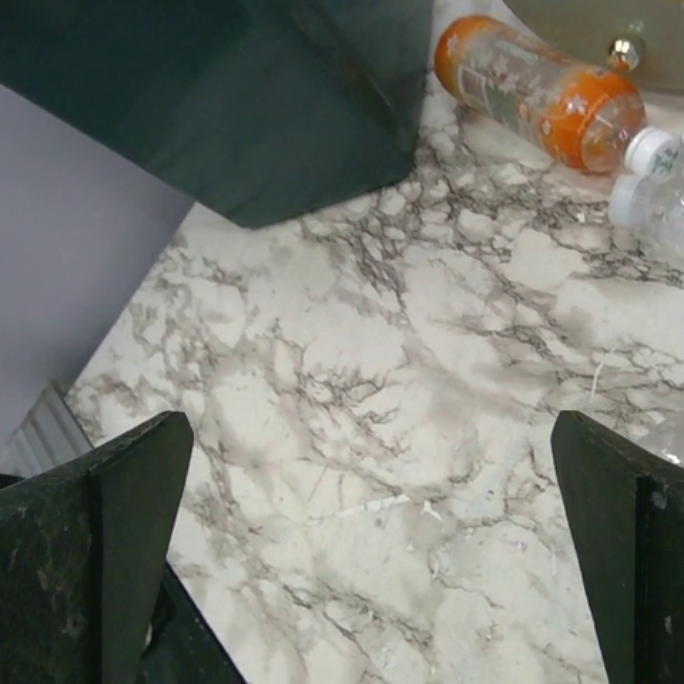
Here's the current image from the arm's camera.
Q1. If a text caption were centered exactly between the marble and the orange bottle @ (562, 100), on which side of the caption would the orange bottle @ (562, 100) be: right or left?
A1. right

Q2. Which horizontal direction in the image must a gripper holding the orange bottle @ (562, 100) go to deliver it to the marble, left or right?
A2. left

